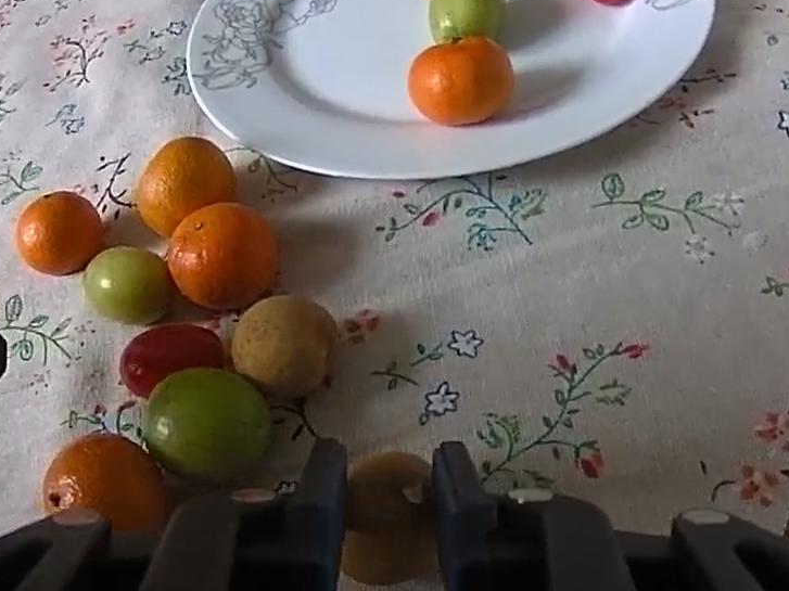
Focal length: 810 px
Prompt: vertically in the picture, does the white plate near (310,33) go down or up to reach the cherry tomato near (160,351)?
Response: down

Prompt: The orange near (460,81) won't move. To reach it, does the cherry tomato near (160,351) go up or down in the image?
Response: up

Prompt: I need the cherry tomato near (160,351) at the orange near (460,81). Do I move it left or right in the picture?
Response: right

Prompt: In the wrist camera image, does the white plate near (310,33) need to be moved right or left to be at the cherry tomato near (160,351)?
Response: left

Prompt: Does the orange near (460,81) span more than 0.77 in in width?
Response: Yes

Prompt: would the white plate near (310,33) travel farther from the camera or closer to it on its way to the cherry tomato near (160,351)?
Response: closer

